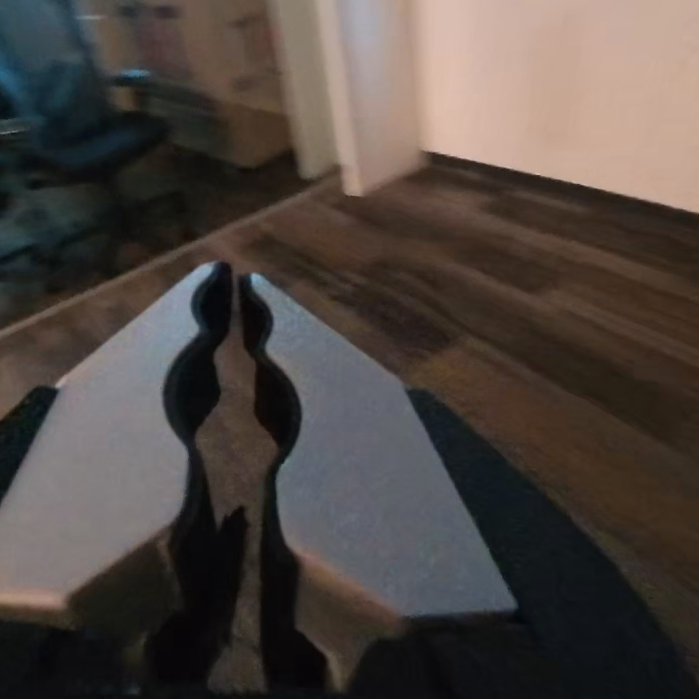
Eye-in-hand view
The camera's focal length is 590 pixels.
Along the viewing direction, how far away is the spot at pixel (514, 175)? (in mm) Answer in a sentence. The distance from the camera to the spot at pixel (514, 175) is 2411 mm.
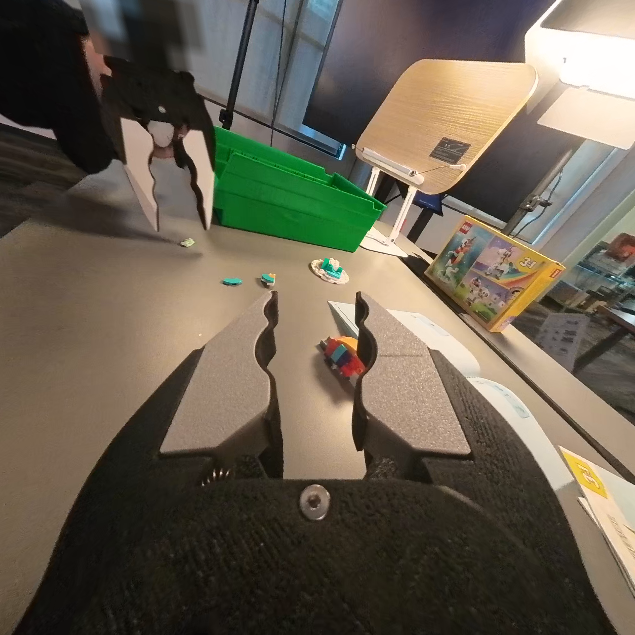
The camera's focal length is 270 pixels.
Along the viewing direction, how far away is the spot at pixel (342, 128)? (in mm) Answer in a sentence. The distance from the camera to the spot at pixel (342, 128) is 1409 mm.
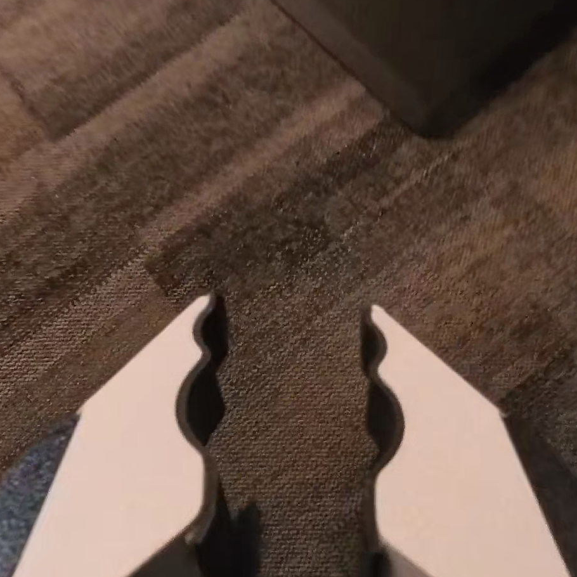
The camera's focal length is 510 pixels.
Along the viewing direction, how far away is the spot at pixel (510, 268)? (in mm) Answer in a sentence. The distance from the camera to the spot at pixel (510, 268) is 761 mm.
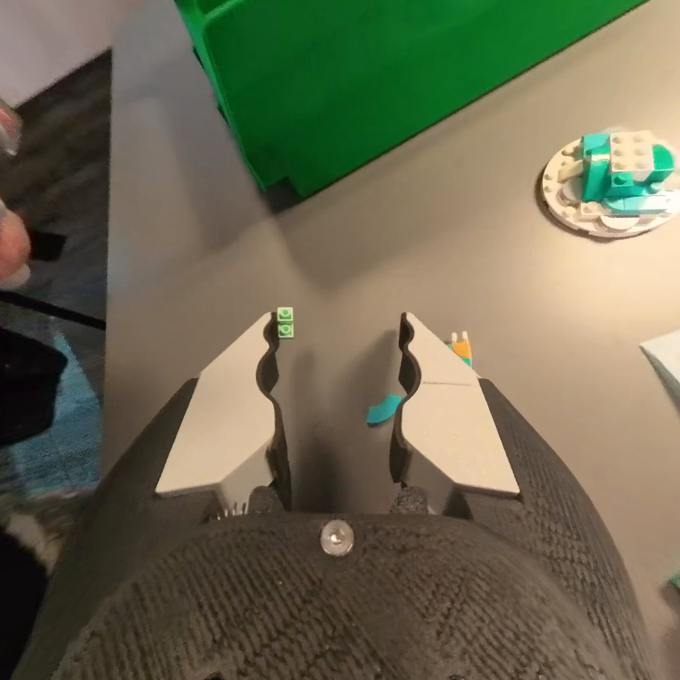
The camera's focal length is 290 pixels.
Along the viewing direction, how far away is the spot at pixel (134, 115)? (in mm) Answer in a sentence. The distance from the camera to the spot at pixel (134, 115) is 295 mm.
